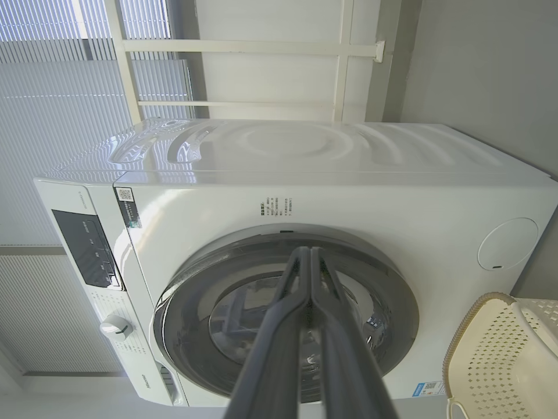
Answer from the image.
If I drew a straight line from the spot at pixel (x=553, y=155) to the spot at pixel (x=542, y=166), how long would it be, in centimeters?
2.4 centimeters
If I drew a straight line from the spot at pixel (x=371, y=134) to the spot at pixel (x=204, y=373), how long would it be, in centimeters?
60.3 centimeters
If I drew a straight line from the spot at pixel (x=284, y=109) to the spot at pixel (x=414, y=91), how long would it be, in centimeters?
48.5 centimeters
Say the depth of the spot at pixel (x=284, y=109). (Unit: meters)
1.133 meters
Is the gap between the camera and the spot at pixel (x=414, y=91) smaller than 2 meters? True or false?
true
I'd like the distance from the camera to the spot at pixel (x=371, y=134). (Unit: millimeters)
612 millimeters
